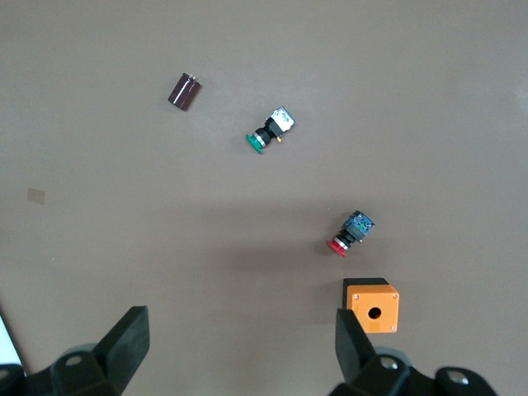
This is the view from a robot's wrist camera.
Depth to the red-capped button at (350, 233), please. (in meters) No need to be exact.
0.54
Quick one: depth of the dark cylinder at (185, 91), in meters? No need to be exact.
0.50
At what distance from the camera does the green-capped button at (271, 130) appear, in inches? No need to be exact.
20
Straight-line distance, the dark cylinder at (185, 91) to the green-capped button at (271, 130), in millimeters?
150
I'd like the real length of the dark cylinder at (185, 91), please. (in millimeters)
53
